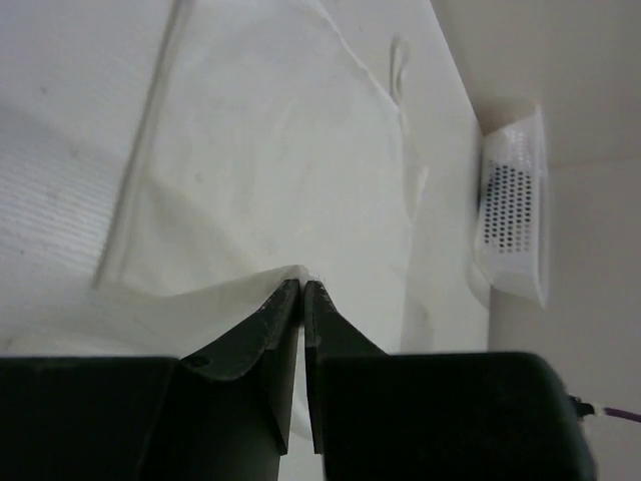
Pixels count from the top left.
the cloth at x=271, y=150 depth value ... 0.266 m
